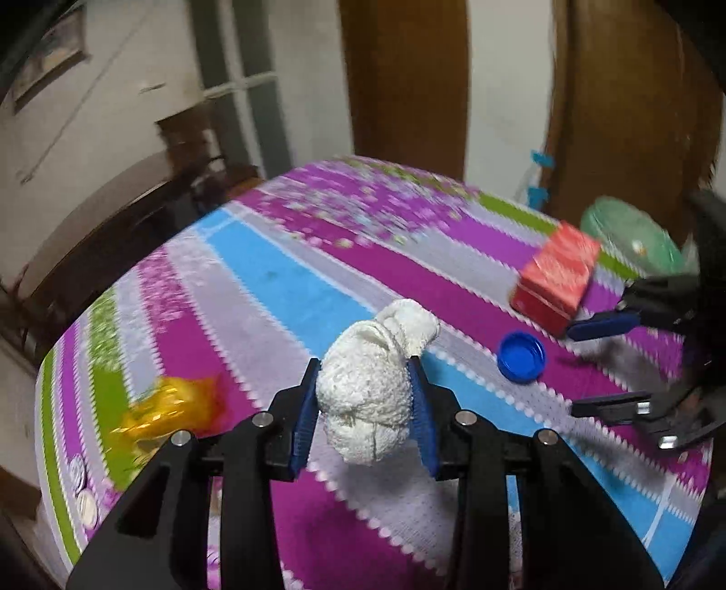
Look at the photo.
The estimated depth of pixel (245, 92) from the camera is 151.5 cm.
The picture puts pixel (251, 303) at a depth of 24.9 cm.
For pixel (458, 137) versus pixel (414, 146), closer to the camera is pixel (458, 137).
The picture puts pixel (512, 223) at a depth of 30.5 cm.
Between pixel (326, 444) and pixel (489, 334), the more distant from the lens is pixel (489, 334).
